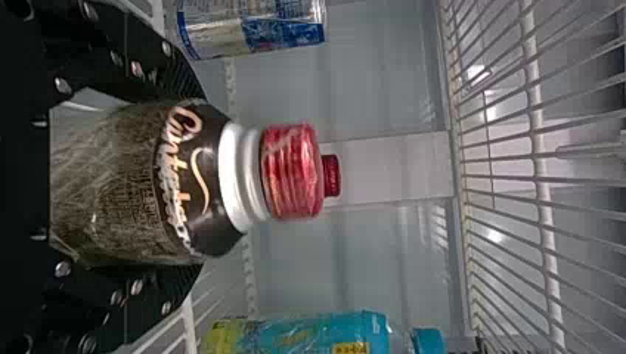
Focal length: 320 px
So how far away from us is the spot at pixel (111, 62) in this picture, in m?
0.117

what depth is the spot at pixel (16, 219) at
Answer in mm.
75

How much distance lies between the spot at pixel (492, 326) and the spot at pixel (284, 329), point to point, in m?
0.245

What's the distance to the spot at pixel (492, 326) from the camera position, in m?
0.361

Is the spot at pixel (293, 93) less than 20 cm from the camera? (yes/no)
no

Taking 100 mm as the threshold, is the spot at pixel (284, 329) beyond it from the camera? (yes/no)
yes

